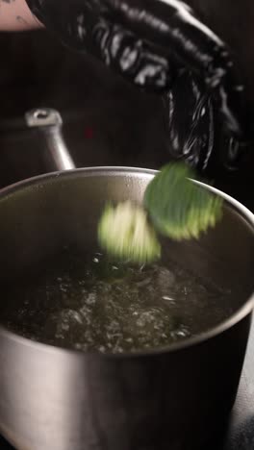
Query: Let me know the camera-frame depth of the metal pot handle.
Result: approximately 79.1 cm
